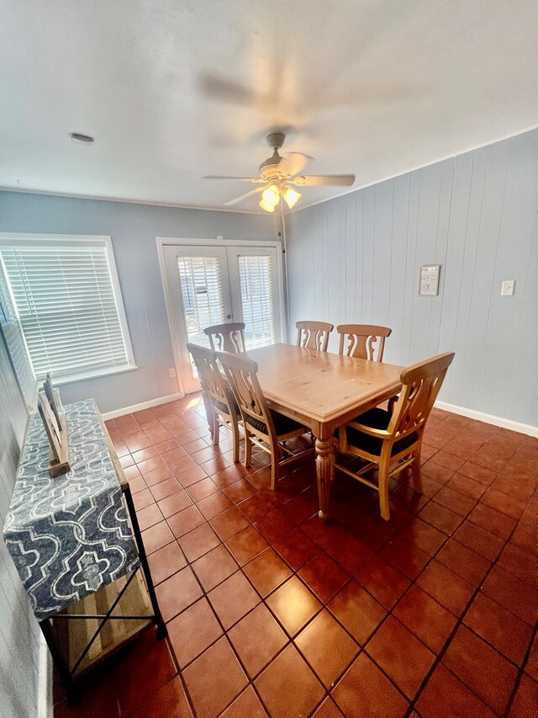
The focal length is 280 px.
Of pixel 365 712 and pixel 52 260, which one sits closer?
pixel 365 712

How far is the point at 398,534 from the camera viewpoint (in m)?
1.57

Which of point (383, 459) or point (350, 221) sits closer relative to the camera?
point (383, 459)

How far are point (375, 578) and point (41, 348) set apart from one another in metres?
3.34

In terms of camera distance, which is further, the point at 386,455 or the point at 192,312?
the point at 192,312

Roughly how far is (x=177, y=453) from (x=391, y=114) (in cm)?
293

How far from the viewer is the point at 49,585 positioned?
902 millimetres

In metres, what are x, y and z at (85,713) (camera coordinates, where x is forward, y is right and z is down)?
(0.99, -0.65, 1.25)

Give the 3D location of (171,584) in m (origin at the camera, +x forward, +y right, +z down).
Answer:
(1.42, -0.49, 1.13)

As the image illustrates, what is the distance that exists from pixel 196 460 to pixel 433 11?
2843mm

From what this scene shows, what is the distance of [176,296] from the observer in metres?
3.49

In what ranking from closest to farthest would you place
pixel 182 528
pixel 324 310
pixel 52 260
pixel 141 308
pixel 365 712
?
pixel 365 712
pixel 182 528
pixel 52 260
pixel 141 308
pixel 324 310

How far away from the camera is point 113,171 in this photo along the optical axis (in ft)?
7.41

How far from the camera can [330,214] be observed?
3.54m

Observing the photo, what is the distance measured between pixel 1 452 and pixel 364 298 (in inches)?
132

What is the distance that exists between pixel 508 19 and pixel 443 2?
318 mm

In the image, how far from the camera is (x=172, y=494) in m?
2.03

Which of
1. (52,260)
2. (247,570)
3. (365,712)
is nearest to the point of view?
(365,712)

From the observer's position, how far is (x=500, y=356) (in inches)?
96.8

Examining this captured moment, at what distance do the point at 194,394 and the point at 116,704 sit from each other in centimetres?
296

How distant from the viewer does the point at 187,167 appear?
2293 mm

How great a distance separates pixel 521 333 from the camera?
2.32m

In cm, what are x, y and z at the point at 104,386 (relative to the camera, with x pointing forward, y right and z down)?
(319, -186, 31)
